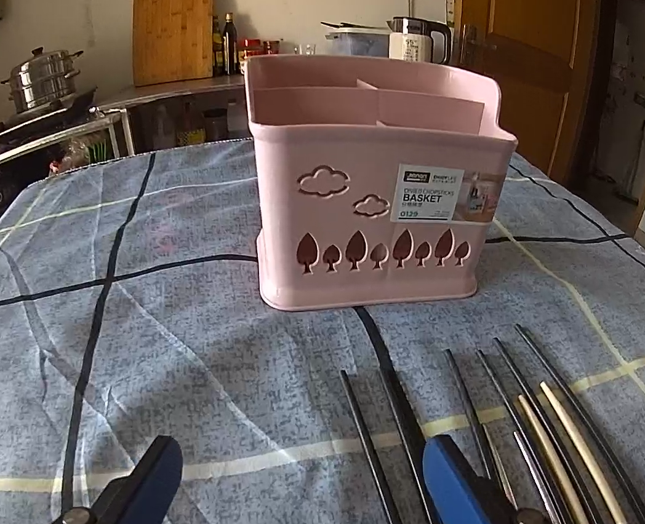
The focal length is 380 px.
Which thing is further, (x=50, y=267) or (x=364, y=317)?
(x=50, y=267)

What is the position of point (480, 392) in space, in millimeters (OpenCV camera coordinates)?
(82, 63, 174)

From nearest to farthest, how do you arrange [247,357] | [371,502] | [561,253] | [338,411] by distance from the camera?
[371,502] → [338,411] → [247,357] → [561,253]

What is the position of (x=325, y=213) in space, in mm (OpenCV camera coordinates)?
(2, -26, 197)

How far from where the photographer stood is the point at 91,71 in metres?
1.18

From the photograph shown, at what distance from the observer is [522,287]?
0.25 m

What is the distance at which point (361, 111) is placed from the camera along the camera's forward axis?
0.689ft

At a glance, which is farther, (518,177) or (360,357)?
(518,177)

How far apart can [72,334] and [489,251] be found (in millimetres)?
309

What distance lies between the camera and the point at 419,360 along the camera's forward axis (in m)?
0.19

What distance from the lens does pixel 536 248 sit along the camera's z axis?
0.989ft

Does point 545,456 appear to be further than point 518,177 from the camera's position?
No

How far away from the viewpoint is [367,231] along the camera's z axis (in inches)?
8.14

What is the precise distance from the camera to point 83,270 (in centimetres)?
25.0

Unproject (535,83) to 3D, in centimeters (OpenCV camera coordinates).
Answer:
(90.4, -81.4, 131.6)

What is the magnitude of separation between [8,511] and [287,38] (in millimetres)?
1613

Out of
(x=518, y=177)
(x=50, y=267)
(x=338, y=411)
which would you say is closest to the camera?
(x=338, y=411)

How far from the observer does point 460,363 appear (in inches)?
7.48

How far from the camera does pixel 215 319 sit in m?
0.21

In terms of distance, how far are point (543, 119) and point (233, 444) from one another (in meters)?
1.81

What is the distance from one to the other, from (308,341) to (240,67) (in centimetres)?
137.9

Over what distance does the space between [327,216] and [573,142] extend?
1.93m

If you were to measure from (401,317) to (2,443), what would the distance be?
0.24 meters
